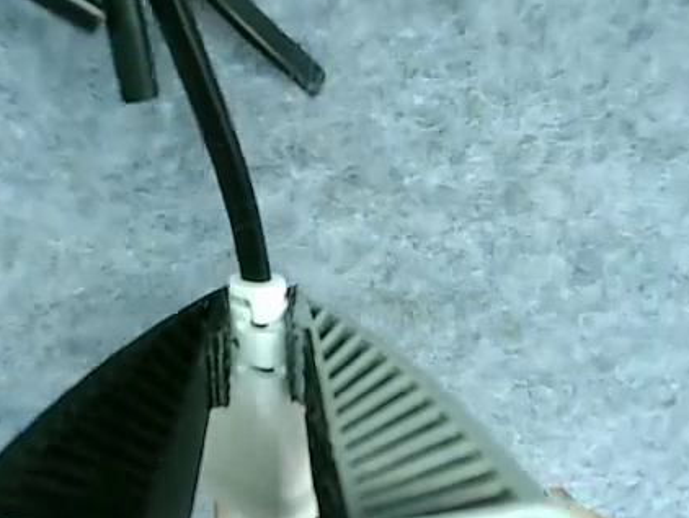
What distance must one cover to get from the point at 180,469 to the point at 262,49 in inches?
2.37

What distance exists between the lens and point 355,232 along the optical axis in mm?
139

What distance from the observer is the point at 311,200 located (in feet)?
0.432

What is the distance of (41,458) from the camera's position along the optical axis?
0.289 ft

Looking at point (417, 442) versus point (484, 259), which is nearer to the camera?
point (417, 442)

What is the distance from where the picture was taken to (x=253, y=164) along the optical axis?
12.5 cm

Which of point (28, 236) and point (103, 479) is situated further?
point (28, 236)

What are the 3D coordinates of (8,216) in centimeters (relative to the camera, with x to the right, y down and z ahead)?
(-5.8, -0.7, 12.4)

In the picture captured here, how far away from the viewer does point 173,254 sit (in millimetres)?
136

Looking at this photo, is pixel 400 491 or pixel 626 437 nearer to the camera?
pixel 400 491

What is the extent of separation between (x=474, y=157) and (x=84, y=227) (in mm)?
70

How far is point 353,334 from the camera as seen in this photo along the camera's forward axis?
0.118 meters

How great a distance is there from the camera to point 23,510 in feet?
0.260

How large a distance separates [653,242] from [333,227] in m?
0.065

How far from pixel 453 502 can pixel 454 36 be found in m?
0.068

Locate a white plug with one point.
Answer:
(258, 428)

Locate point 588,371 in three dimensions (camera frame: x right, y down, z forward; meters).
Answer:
(0.056, 0.026, 0.179)

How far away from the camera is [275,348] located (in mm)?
125
